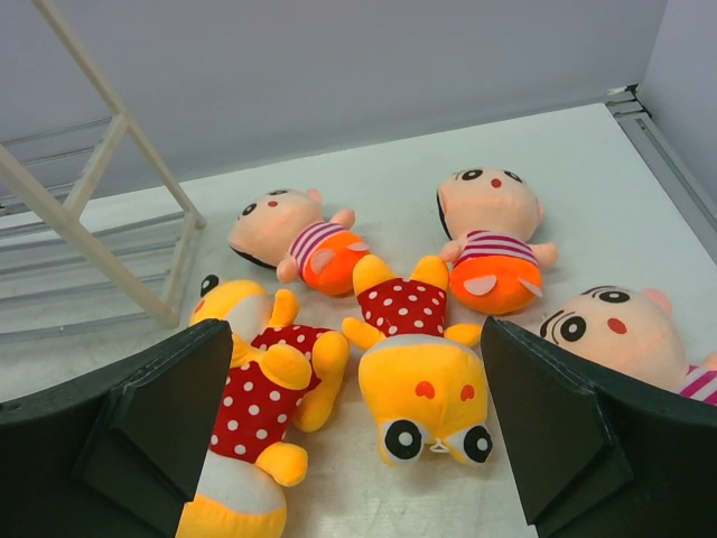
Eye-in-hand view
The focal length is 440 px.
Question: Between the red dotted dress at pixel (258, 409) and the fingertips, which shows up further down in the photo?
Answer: The red dotted dress at pixel (258, 409).

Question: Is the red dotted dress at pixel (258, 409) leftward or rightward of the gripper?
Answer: Left.

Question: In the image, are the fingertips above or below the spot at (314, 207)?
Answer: Below.

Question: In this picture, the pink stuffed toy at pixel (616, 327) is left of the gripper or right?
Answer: Right.

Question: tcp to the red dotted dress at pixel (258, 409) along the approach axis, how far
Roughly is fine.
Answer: Roughly 58 millimetres.

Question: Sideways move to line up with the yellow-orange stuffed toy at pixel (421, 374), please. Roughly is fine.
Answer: Right 54 millimetres.

